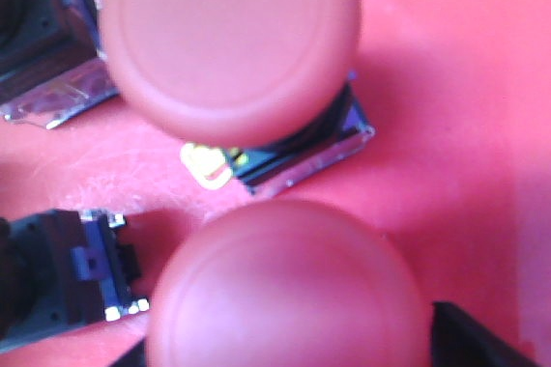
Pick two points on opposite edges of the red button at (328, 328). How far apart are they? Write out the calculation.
Physical size ~ 3.9 cm
Opposite edges: (148, 328), (429, 328)
Size in the image = 429 - 148 = 281 px
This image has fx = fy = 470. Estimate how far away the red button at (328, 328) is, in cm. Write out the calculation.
Depth = focal length * physical size / size in the image = 470 * 3.9 / 281 = 6.5 cm
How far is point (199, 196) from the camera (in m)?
0.143
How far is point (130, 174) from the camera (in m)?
0.146
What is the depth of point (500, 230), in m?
0.136
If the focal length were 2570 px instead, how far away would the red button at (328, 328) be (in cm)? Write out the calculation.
Depth = focal length * physical size / size in the image = 2570 * 3.9 / 281 = 35.7 cm
